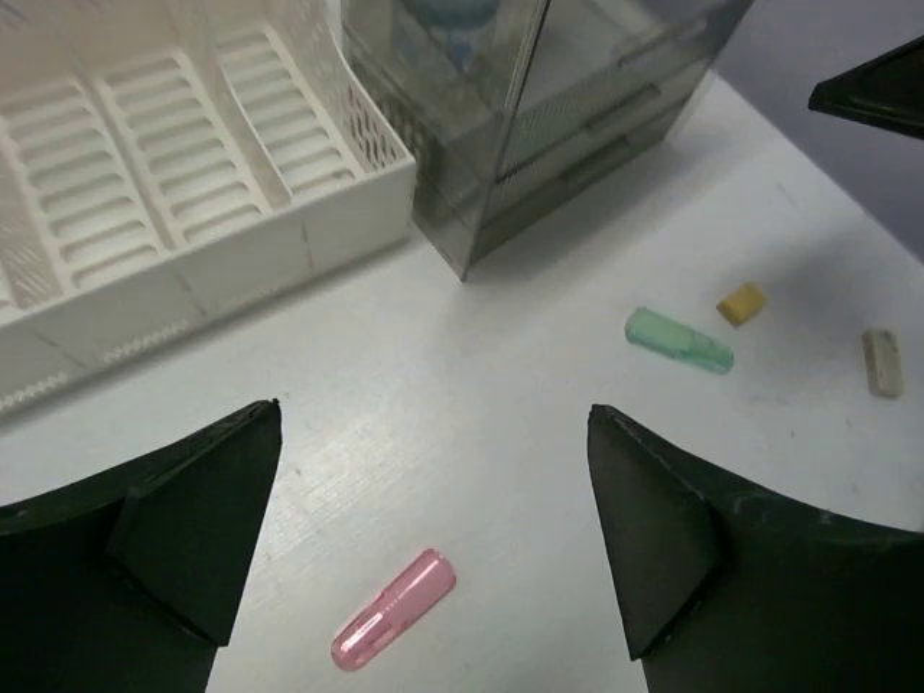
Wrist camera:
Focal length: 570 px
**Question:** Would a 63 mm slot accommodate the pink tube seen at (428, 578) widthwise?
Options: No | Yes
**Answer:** Yes

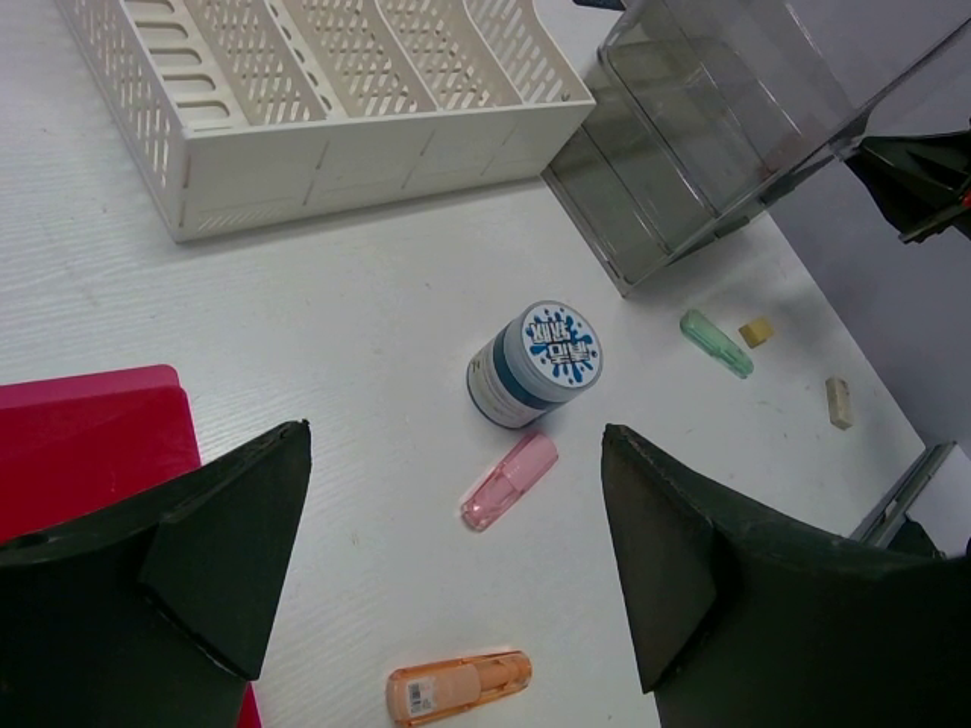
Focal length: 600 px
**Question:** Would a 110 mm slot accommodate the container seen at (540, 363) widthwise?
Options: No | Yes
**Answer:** Yes

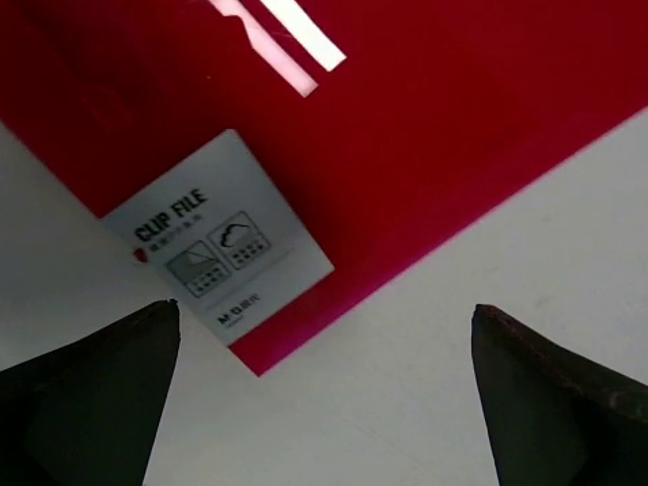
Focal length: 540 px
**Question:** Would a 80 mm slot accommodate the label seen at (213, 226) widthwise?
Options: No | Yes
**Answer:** Yes

